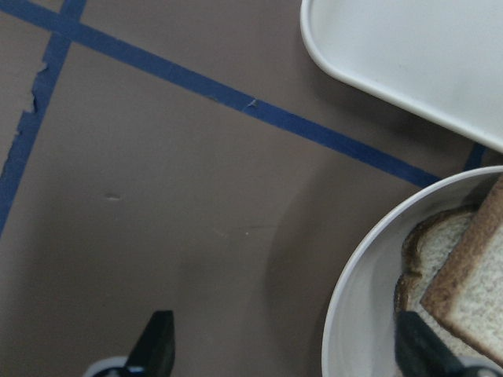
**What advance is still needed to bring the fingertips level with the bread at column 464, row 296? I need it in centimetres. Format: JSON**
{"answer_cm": 2}

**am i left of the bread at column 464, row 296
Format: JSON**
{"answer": true}

